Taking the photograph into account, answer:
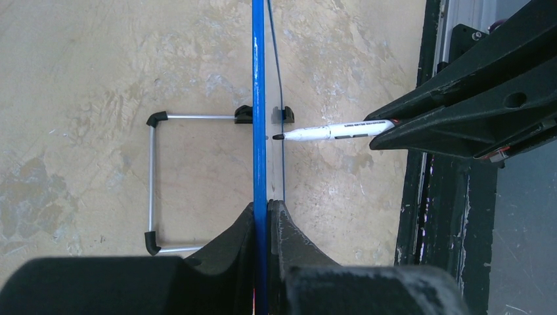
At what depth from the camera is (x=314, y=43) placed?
388 mm

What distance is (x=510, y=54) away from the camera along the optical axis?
5.85 inches

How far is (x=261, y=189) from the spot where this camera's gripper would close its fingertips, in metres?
0.027

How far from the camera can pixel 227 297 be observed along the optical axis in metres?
0.048

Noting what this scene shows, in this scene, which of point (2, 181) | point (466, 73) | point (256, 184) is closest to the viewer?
point (256, 184)

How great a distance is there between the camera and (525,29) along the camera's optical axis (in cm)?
14.5

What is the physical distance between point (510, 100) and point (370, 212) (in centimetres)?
25.3

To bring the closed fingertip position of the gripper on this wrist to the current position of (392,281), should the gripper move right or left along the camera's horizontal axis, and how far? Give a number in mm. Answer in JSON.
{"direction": "right", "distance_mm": 21}

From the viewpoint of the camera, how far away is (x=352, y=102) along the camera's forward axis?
0.389 m

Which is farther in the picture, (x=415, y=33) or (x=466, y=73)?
(x=415, y=33)

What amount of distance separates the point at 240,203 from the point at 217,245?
251 mm

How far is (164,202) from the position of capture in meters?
0.316

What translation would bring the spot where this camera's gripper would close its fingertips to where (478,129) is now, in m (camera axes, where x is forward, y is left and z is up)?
(0.016, -0.123, 0.042)

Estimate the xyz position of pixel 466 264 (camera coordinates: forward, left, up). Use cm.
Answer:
(38.6, -25.4, -14.5)

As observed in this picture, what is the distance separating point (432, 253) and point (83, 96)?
18.70 inches

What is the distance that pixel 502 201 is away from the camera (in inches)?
16.36

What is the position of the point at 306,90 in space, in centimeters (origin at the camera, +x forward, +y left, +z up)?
(37.5, -3.1, 9.3)

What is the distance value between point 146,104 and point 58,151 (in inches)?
4.04

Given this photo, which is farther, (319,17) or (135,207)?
(319,17)

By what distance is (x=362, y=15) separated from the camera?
0.413 metres

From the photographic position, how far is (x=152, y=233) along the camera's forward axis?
30.2cm

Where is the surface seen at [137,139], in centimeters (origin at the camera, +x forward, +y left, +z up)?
(31.8, 16.5, 2.3)

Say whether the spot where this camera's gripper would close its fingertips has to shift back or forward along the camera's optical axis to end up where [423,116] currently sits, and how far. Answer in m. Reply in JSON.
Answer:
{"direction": "forward", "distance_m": 0.028}

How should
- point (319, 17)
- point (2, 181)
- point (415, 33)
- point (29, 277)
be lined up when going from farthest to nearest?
point (415, 33)
point (319, 17)
point (2, 181)
point (29, 277)

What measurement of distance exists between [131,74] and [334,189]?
0.283 metres

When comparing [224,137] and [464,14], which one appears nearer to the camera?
[224,137]

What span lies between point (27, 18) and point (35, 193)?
19.4 cm
